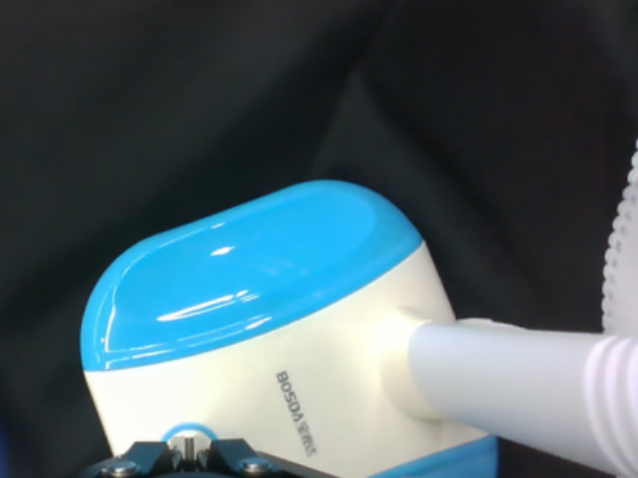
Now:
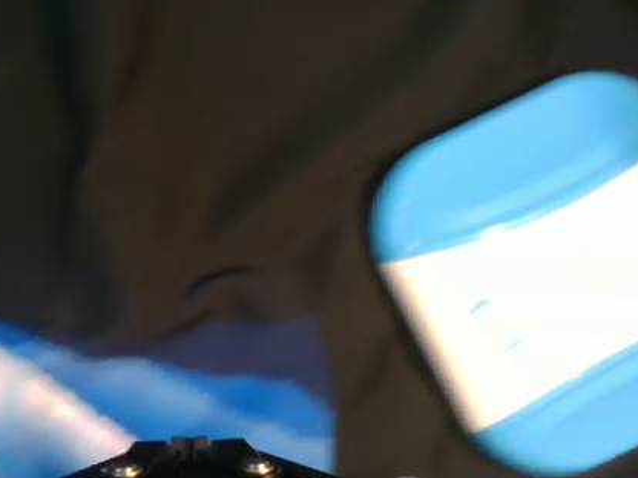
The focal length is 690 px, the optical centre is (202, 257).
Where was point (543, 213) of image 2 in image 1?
[266, 325]
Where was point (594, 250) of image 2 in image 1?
[314, 373]
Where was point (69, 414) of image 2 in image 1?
out of view
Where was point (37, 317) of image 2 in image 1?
out of view
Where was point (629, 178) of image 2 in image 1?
[362, 299]
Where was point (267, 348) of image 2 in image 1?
out of view
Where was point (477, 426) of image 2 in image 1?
out of view
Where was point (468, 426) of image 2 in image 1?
out of view
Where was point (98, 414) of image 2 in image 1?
out of view
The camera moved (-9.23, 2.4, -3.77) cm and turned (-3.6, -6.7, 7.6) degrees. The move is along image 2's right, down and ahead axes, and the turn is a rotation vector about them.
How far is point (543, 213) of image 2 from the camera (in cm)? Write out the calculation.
In image 1: (266, 325)
Lens distortion: small
Corrected for the turn = (266, 325) rotated by (3.6, 6.7, -7.6) degrees = (354, 268)
Parallax in x = 354 − 543 = -189 px
Pixels from centre = 354 − 202 = 152 px
Depth = (focal length × move right − pixels from centre × move ahead) ÷ parallax = (690 × (-9.23) − 152 × (-3.77)) ÷ (-189) = (-6368.7 − (-573.04)) ÷ (-189) = -5795.66 ÷ (-189) = 30.7 cm
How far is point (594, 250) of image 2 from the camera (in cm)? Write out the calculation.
In image 1: (314, 373)
Lens distortion: small
Corrected for the turn = (314, 373) rotated by (3.6, 6.7, -7.6) degrees = (409, 310)
Parallax in x = 409 − 594 = -185 px
Pixels from centre = 409 − 202 = 207 px
Depth = (focal length × move right − pixels from centre × move ahead) ÷ parallax = (690 × (-9.23) − 207 × (-3.77)) ÷ (-185) = (-6368.7 − (-780.39)) ÷ (-185) = -5588.31 ÷ (-185) = 30.2 cm
